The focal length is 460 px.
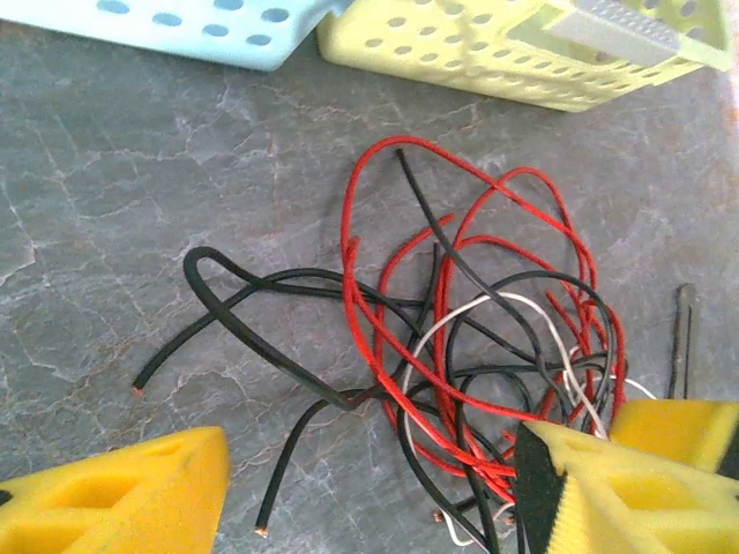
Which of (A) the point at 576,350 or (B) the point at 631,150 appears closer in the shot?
(A) the point at 576,350

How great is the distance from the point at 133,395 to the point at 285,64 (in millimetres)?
139

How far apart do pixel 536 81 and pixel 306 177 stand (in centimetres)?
13.7

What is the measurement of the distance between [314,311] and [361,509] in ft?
0.27

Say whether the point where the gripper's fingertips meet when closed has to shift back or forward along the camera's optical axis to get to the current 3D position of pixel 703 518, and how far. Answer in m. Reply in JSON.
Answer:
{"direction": "back", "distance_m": 0.036}

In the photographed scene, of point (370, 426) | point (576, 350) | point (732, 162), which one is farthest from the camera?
point (732, 162)

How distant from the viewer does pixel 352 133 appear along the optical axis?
201 mm

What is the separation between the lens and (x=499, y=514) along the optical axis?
215mm

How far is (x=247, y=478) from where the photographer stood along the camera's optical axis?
15.8cm

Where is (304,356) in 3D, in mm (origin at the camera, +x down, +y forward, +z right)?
(30, 176, -23)

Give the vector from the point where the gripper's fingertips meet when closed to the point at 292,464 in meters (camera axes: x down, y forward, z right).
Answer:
(0.034, 0.074, -0.028)

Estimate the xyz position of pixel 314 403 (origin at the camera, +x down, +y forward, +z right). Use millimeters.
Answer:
(48, 175, -19)

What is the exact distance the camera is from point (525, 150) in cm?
26.7

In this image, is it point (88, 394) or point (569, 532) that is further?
point (88, 394)

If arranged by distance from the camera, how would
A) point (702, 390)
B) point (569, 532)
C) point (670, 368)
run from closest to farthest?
point (569, 532), point (670, 368), point (702, 390)

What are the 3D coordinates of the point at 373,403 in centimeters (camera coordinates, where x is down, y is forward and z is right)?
(5.2, 19.0, 0.4)

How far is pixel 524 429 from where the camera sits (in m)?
0.09

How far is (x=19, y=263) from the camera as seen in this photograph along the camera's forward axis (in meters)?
0.13

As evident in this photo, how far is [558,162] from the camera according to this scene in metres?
0.28

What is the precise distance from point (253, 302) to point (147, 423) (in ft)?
0.17

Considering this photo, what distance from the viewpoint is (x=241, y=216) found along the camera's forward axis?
0.17 m

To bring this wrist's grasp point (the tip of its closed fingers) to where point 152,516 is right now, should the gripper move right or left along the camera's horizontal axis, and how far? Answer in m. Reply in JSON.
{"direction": "left", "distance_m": 0.032}

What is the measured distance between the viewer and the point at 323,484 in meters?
0.17

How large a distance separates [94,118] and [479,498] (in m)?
0.21

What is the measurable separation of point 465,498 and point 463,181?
0.505 ft

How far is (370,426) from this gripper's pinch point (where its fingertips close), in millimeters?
97

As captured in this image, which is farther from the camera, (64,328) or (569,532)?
(64,328)
